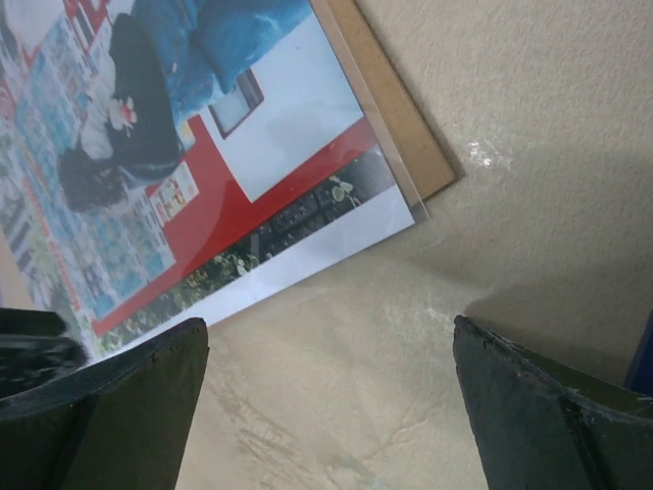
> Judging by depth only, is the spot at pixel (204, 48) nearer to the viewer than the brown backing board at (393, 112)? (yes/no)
no
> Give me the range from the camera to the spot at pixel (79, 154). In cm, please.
28.8 centimeters
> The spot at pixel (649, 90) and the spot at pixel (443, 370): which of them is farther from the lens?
the spot at pixel (443, 370)
